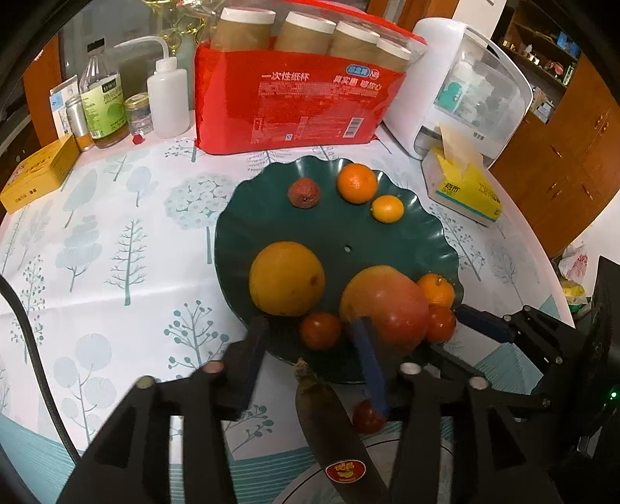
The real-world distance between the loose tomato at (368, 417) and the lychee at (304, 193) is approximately 19.7 cm.
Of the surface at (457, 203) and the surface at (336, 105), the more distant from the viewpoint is the surface at (457, 203).
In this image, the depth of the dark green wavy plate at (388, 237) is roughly 24.5 cm.
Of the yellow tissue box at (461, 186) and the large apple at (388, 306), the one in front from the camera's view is the large apple.
